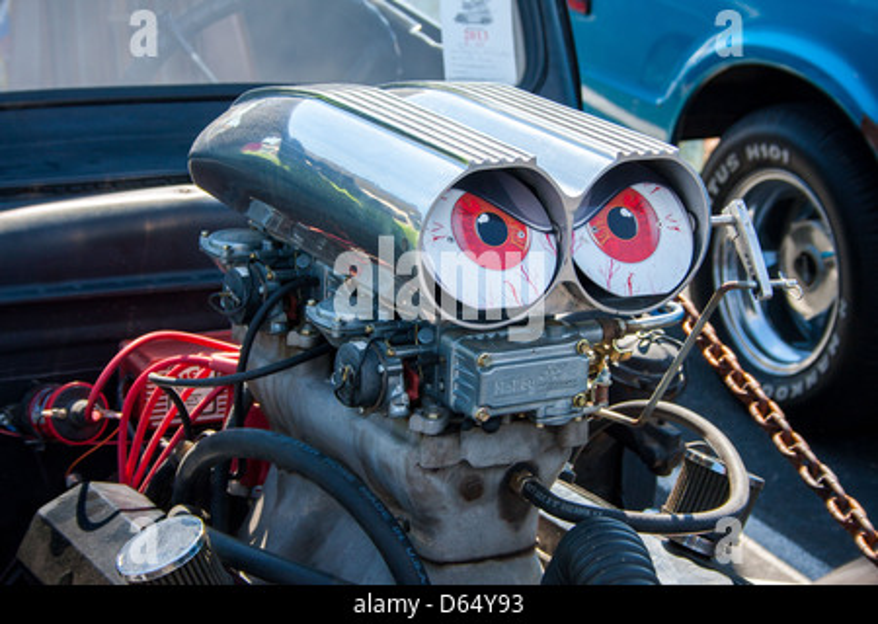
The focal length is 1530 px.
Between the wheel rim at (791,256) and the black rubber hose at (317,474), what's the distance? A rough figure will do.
~1.7 metres
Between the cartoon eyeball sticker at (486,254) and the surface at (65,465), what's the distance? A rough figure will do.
~0.8 metres
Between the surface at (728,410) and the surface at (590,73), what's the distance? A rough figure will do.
~0.9 metres
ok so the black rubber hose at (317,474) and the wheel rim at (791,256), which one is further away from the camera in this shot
the wheel rim
